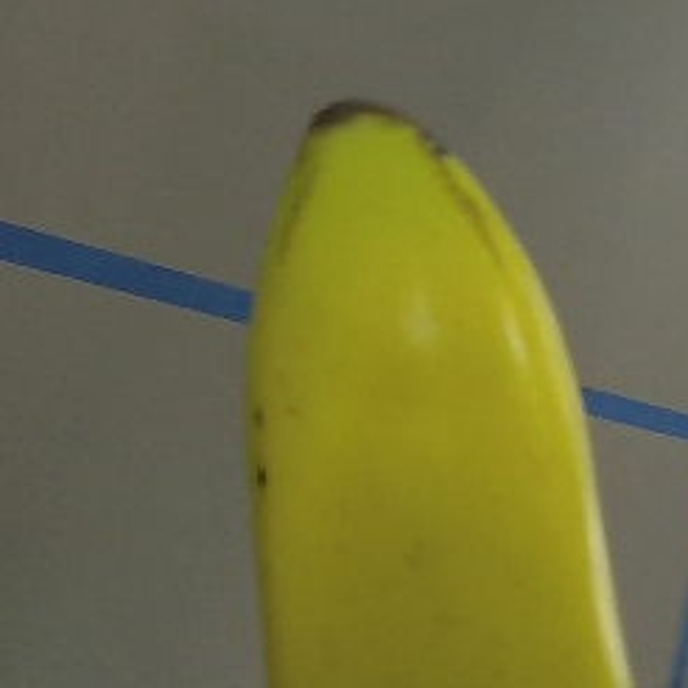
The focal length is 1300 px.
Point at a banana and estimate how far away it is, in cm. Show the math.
Location: (443, 619)
Edge pixels: (256, 496), (587, 464)
Size in the image = sqrt((587 - 256)**2 + (496 - 464)**2) = 333 px
Real size ~ 3.3 cm
Distance from the camera = focal length * real size / size in the image = 1300 * 3.3 / 333 = 12.9 cm
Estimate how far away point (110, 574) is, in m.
0.367
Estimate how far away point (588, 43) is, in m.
0.464
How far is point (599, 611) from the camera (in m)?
0.126
